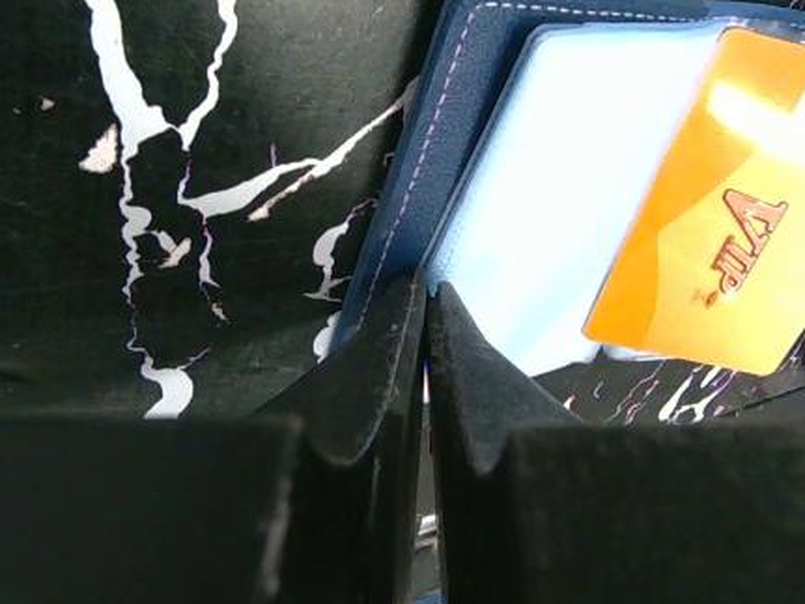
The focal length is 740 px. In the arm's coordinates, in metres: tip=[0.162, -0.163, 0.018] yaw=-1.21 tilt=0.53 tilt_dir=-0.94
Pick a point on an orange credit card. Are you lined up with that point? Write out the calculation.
Orange credit card: at (759, 210)
Spot straight below the gripper: (413, 276)
Offset right in the image ~ 0.079 m
Offset up in the image ~ -0.001 m
Image right, in the arm's axes = (cos(yaw), sin(yaw)) = (cos(-1.21), sin(-1.21)) = (0.353, -0.936)
Image up, in the arm's axes = (-sin(yaw), cos(yaw)) = (0.936, 0.353)
Move = offset right * image right + offset up * image up = 0.079 * (0.353, -0.936) + (-0.001) * (0.936, 0.353) = (0.027, -0.074) m
Target = tip + move = (0.162, -0.163) + (0.027, -0.074) = (0.189, -0.237) m
Distance to move = sqrt(0.027**2 + (-0.074)**2) = 0.079 m
Lined up (within 0.02 m)? 0.079 >= 0.02, so no
